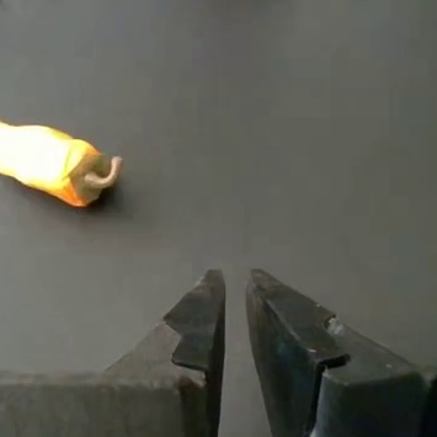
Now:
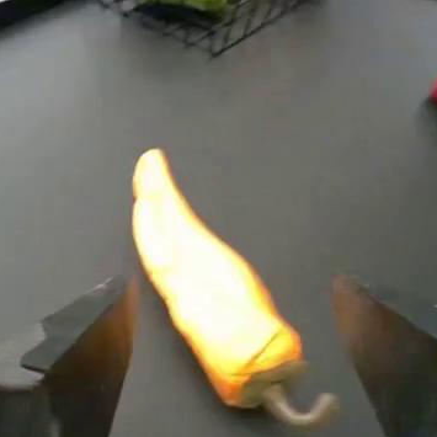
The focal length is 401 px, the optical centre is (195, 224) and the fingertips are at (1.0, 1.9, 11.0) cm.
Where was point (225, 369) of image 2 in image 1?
[56, 180]
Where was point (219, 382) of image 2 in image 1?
[59, 191]
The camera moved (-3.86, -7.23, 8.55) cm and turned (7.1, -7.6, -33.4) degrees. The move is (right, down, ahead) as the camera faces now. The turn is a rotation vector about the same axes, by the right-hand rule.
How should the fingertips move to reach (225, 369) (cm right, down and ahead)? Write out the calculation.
Match in image 1: (56, 180)
Lens distortion: small
With the camera's turn undone = (56, 180) rotated by (-7.1, 7.6, 33.4) degrees = (143, 177)
Shift in y = 177 - 369 = -192 px
Pixels from centre = 177 - 224 = -47 px
Depth = (focal length * move down - pixels from centre * move ahead) / shift = (401 * (-7.23) - (-47) * 8.55) / (-192) = (-2899.23 - (-401.85)) / (-192) = -2497.38 / (-192) = 13.0 cm
Right of the camera = (x - centre x) * depth / focal length = (225 - 195) * 13.0 / 401 = 1.0 cm
Down from the camera = (y - centre y) * depth / focal length = (369 - 224) * 13.0 / 401 = 4.7 cm
From the fingertips = (right, down, depth) - fingertips = (1.0, 4.7, 13.0) - (1.0, 1.9, 11.0) = (0.0, 2.8, 2.0) cm
Would closing now pinch that exact spot? no
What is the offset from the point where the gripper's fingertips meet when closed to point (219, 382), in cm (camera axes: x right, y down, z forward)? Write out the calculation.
Match in image 1: (59, 191)
Lens distortion: small
With the camera's turn undone = (59, 191) rotated by (-7.1, 7.6, 33.4) degrees = (139, 187)
Shift in y = 187 - 382 = -195 px
Pixels from centre = 187 - 224 = -37 px
Depth = (focal length * move down - pixels from centre * move ahead) / shift = (401 * (-7.23) - (-37) * 8.55) / (-195) = (-2899.23 - (-316.35)) / (-195) = -2582.88 / (-195) = 13.2 cm
Right of the camera = (x - centre x) * depth / focal length = (219 - 195) * 13.2 / 401 = 0.8 cm
Down from the camera = (y - centre y) * depth / focal length = (382 - 224) * 13.2 / 401 = 5.2 cm
From the fingertips = (right, down, depth) - fingertips = (0.8, 5.2, 13.2) - (1.0, 1.9, 11.0) = (-0.2, 3.3, 2.2) cm
Would closing now pinch that exact spot? no
